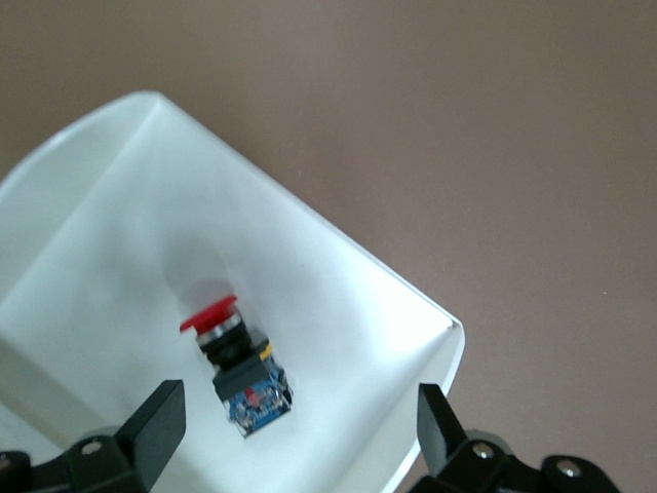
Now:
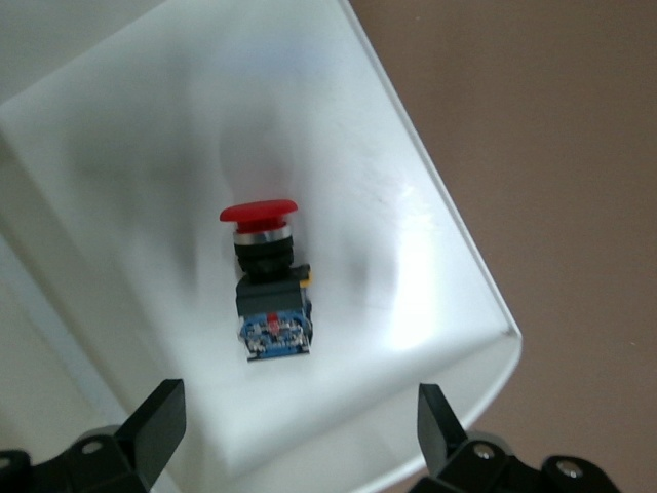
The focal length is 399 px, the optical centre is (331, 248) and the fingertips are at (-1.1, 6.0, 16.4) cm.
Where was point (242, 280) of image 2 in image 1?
[218, 373]
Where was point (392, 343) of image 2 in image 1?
[365, 372]
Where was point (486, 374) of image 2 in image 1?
[445, 367]
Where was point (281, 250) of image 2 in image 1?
[236, 335]
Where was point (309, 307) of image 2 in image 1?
[281, 372]
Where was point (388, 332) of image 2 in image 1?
[357, 364]
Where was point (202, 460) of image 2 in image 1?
out of view
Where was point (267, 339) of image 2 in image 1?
[252, 412]
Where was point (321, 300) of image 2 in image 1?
[291, 362]
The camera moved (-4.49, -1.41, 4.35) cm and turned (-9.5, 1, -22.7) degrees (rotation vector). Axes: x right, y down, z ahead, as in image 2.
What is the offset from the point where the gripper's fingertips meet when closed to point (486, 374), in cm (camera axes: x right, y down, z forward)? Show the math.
Match in image 1: (445, 367)
Lens distortion: small
Corrected for the turn = (445, 367) rotated by (9.5, -1, 22.7) degrees = (393, 330)
Disparity in x = 393 - 486 = -93 px
Pixels from centre = 393 - 331 = 62 px
Depth = (focal length * move right - pixels from centre * move ahead) / disparity = (399 * (-4.49) - 62 * 4.35) / (-93) = (-1791.51 - 269.7) / (-93) = -2061.21 / (-93) = 22.2 cm
Right of the camera = (x - centre x) * depth / focal length = (486 - 331) * 22.2 / 399 = 8.6 cm
Down from the camera = (y - centre y) * depth / focal length = (374 - 248) * 22.2 / 399 = 7.0 cm
From the fingertips = (right, down, depth) - fingertips = (8.6, 7.0, 22.2) - (-1.1, 6.0, 16.4) = (9.7, 1.0, 5.8) cm
Between the fingers? no
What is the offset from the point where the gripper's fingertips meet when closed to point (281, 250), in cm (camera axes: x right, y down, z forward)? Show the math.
Match in image 1: (236, 335)
Lens distortion: small
Corrected for the turn = (236, 335) rotated by (9.5, -1, 22.7) degrees = (217, 225)
Disparity in x = 217 - 281 = -64 px
Pixels from centre = 217 - 331 = -114 px
Depth = (focal length * move right - pixels from centre * move ahead) / disparity = (399 * (-4.49) - (-114) * 4.35) / (-64) = (-1791.51 - (-495.9)) / (-64) = -1295.61 / (-64) = 20.2 cm
Right of the camera = (x - centre x) * depth / focal length = (281 - 331) * 20.2 / 399 = -2.5 cm
Down from the camera = (y - centre y) * depth / focal length = (250 - 248) * 20.2 / 399 = 0.1 cm
From the fingertips = (right, down, depth) - fingertips = (-2.5, 0.1, 20.2) - (-1.1, 6.0, 16.4) = (-1.4, -5.9, 3.8) cm
Between the fingers? no
